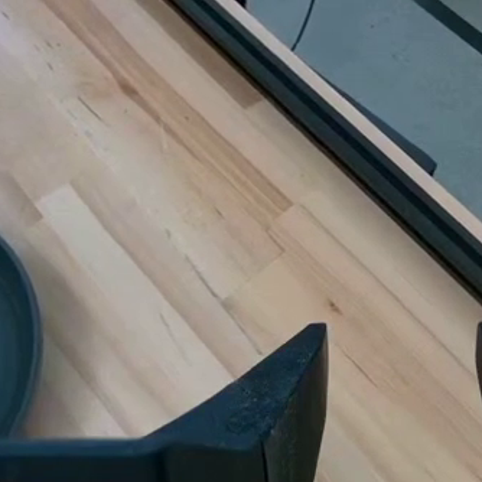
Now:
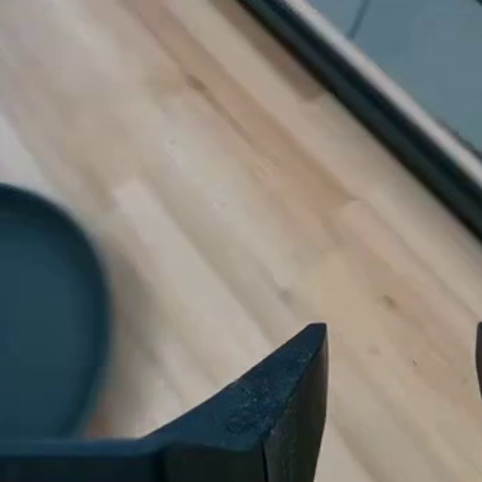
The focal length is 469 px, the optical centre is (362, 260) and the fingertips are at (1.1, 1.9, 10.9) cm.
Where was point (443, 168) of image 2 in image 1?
[384, 171]
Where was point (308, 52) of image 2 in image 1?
[246, 59]
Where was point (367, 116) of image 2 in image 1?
[307, 122]
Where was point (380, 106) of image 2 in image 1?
[321, 112]
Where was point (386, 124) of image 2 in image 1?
[325, 130]
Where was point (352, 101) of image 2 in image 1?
[293, 107]
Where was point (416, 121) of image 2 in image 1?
[358, 127]
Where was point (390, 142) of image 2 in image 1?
[330, 147]
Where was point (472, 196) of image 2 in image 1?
[412, 198]
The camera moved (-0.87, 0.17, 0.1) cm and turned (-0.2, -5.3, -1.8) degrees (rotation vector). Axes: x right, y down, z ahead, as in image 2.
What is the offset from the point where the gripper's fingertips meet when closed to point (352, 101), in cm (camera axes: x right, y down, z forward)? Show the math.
Match in image 1: (293, 107)
Lens distortion: small, but the point shifts too little to triangulate reliably
Estimated depth: about 30.9 cm
Right of the camera = (x - centre x) * depth / focal length = (352 - 362) * 30.9 / 469 = -0.7 cm
Down from the camera = (y - centre y) * depth / focal length = (101 - 260) * 30.9 / 469 = -10.5 cm
Offset = (right, down, depth) - fingertips = (-0.7, -10.5, 30.9) - (1.1, 1.9, 10.9) = (-1.8, -12.4, 20.0) cm
Between the fingers? no
